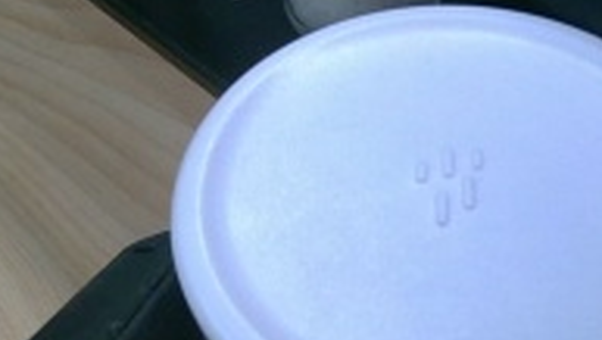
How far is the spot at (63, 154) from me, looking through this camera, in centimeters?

It's roughly 26 cm from the lens.

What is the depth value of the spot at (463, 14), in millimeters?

Looks like 78 mm.

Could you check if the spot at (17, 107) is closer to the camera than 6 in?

No

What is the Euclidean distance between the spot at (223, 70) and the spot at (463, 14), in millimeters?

~193 mm

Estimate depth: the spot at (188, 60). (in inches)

Around 11 in.

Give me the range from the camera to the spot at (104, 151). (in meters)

Depth: 0.26 m.

